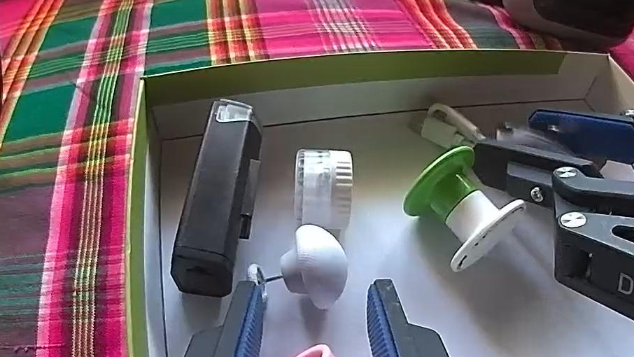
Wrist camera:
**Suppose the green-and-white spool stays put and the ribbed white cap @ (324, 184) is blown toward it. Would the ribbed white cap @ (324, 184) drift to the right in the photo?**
Yes.

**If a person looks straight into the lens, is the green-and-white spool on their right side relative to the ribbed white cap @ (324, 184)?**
No.

